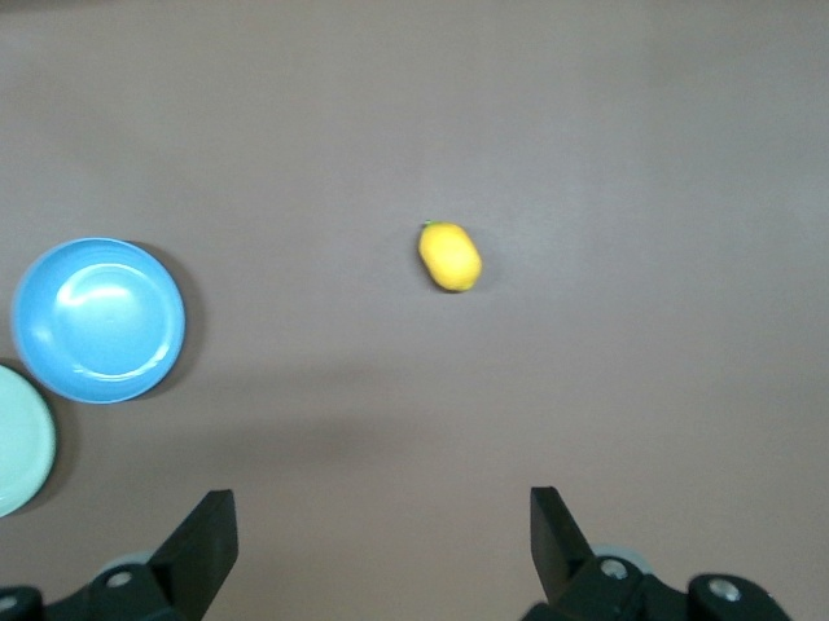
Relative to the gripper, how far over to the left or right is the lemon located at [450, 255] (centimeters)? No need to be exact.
Right 5 centimeters.

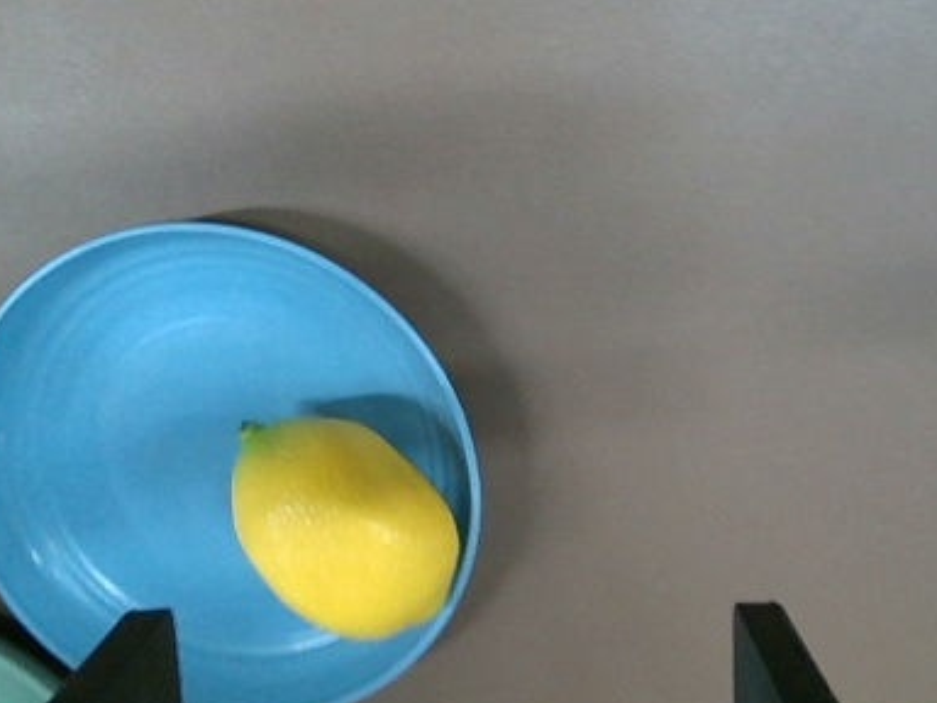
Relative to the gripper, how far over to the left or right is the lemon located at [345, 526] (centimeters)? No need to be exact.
Left 4 centimeters.

